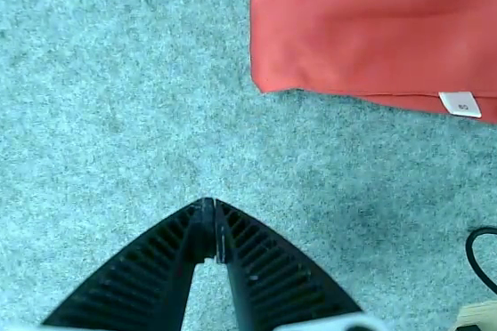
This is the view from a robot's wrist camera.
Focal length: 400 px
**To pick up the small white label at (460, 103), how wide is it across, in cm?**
about 1.8 cm

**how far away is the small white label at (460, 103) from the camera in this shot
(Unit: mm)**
about 213 mm

